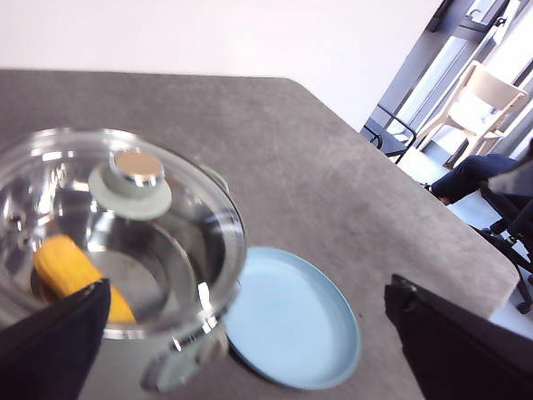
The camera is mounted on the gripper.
For the blue plate @ x=292, y=326 to end up where the stubby yellow cob @ x=63, y=267 is, the camera-frame move is 221 millimetres to the left, 98 millimetres up and 155 millimetres back.
The horizontal direction the blue plate @ x=292, y=326 must move in the image to reach the lid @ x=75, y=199 is left.
Considering only the image's vertical axis, the way the blue plate @ x=292, y=326 lies from the lid is down.
